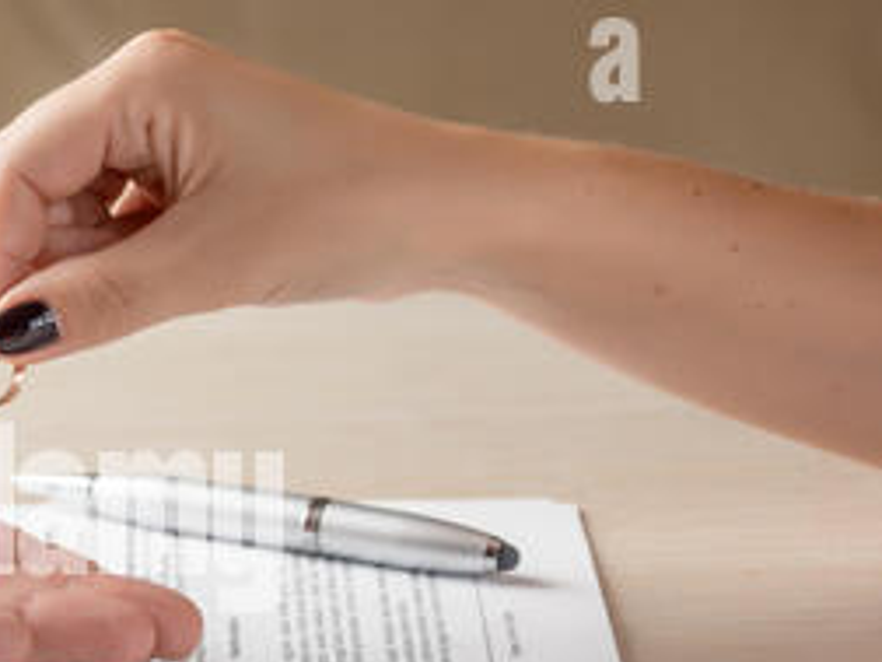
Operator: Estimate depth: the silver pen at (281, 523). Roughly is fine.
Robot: 85 centimetres.
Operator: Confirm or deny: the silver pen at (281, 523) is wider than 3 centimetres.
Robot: No.
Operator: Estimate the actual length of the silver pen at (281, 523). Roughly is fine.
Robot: 13 centimetres.
